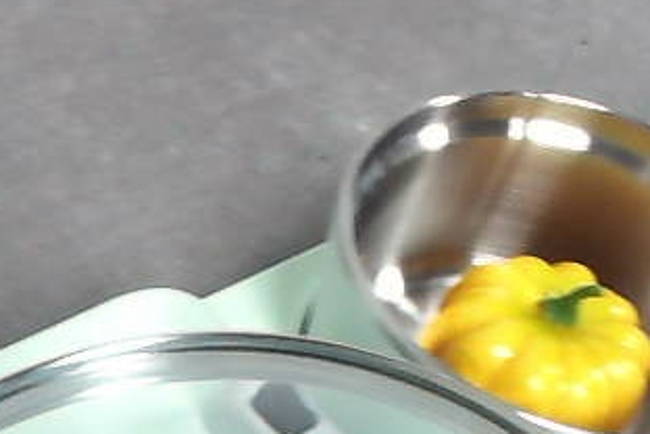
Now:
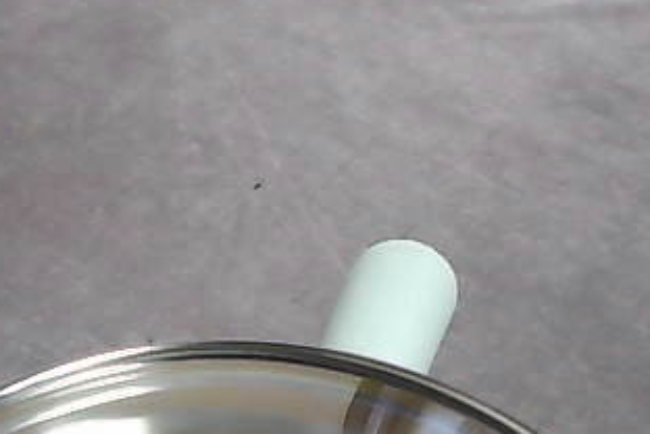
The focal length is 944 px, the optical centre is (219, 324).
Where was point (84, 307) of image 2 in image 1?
[435, 89]
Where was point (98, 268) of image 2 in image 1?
[451, 65]
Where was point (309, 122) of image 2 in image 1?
[637, 5]
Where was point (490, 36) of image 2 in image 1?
out of view
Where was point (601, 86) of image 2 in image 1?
out of view
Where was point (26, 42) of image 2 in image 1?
out of view
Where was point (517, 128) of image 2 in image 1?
out of view
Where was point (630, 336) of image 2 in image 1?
out of view
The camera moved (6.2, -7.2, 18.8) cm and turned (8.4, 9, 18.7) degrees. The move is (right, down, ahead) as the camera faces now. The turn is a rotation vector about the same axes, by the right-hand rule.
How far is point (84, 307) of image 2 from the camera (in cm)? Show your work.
Same point in image 1: (435, 89)
Lens distortion: small
Without the rotation = (435, 89) rotated by (-8.4, -9, -18.7) degrees = (221, 202)
Disparity in x = 221 - 84 = 137 px
Pixels from centre = 221 - 219 = 2 px
Depth = (focal length · move right - pixels from centre · move ahead) / disparity = (944 · 6.2 - 2 · 18.8) / 137 = (5852.8 - 37.6) / 137 = 5815.2 / 137 = 42.4 cm
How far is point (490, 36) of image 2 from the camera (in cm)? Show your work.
Same point in image 1: out of view, so can't triangulate
Depth ≈ 61.9 cm
